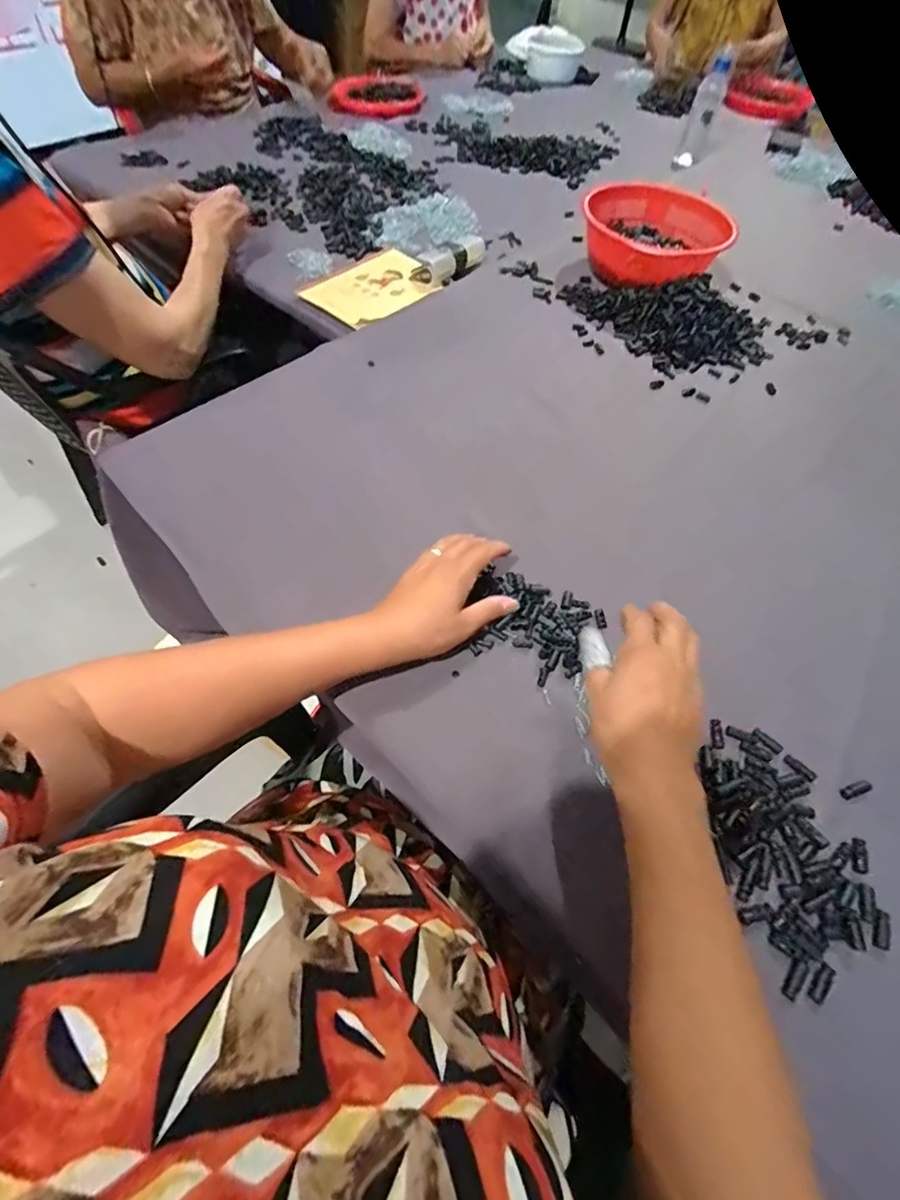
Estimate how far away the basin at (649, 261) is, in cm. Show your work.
Edges: (584, 232), (738, 232)
Actual size ≈ 24.9 cm
Apparent size = 738 - 584 = 154 px
Focal length ≈ 500 px
Depth = focal length × actual size / apparent size = 500 × 24.9 / 154 = 80.8 cm
